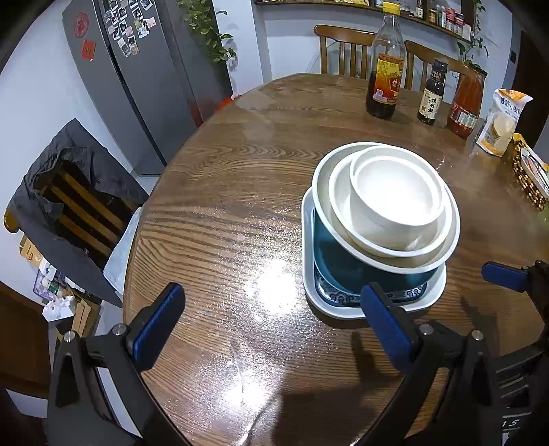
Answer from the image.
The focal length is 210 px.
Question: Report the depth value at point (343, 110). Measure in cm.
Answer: 36.9

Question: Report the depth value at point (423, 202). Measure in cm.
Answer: 14.5

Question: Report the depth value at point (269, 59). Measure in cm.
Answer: 111.5

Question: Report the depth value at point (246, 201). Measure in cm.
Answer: 25.9

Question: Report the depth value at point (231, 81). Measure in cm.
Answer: 116.7

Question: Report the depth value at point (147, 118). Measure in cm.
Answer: 100.5

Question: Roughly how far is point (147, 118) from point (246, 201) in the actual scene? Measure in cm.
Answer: 123.6

